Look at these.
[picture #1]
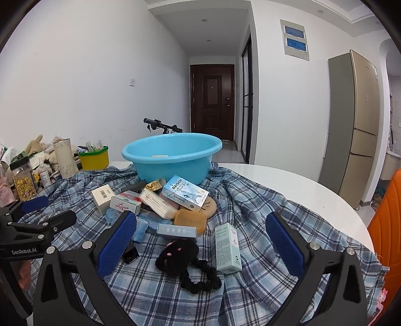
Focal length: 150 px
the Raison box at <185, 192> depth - 12.4 inches
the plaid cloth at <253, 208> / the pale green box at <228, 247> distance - 5.2 inches
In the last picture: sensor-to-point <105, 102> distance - 37.7 inches
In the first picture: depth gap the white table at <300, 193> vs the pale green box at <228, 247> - 7.9 inches
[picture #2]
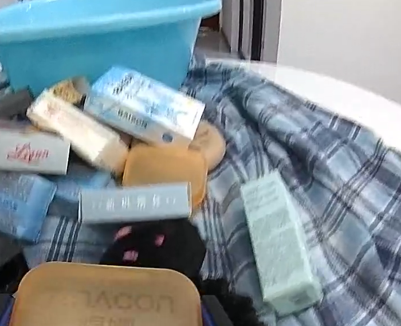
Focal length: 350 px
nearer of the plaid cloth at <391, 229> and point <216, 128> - The plaid cloth at <391, 229>
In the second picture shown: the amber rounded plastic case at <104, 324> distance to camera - 3.7 inches
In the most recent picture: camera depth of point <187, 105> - 11.7 inches
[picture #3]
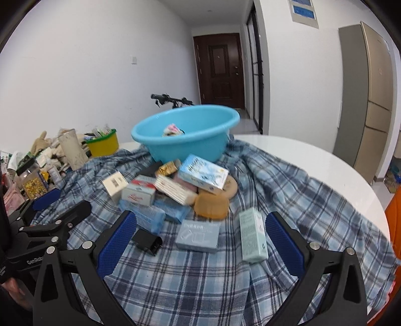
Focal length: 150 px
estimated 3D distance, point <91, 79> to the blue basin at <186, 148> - 37.7 inches
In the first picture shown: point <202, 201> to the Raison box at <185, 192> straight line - 1.6 inches
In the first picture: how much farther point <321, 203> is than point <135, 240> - 3.8 inches
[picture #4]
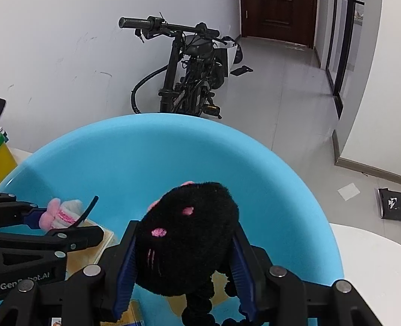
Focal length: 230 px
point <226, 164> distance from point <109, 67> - 41.4 inches
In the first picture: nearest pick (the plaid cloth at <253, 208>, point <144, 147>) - The plaid cloth at <253, 208>
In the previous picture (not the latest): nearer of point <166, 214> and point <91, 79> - Point <166, 214>
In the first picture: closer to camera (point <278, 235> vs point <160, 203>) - Point <278, 235>
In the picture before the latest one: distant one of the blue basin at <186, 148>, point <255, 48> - Point <255, 48>
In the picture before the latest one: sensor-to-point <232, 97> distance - 148.8 inches
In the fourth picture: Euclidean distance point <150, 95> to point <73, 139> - 51.0 inches
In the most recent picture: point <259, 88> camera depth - 81.2 inches
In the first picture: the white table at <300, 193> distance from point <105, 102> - 52.2 inches
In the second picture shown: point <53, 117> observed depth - 9.3 inches
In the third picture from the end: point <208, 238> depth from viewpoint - 9.2 inches
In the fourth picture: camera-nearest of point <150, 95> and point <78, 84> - Point <78, 84>
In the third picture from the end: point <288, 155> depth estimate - 11.5 inches
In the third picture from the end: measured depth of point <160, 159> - 10.1 inches
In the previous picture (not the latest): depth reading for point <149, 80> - 57.1 inches
